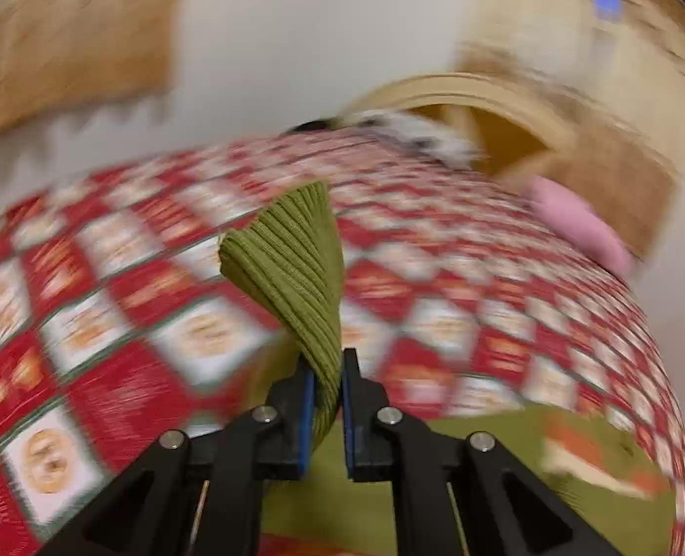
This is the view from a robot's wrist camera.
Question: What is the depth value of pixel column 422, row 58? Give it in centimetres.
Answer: 135.9

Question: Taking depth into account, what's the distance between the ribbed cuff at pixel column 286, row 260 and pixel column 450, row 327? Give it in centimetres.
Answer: 31.3

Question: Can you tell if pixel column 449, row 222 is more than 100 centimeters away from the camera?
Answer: No

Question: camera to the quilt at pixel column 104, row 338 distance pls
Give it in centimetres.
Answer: 21.4

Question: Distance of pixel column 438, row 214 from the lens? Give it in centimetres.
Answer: 69.8

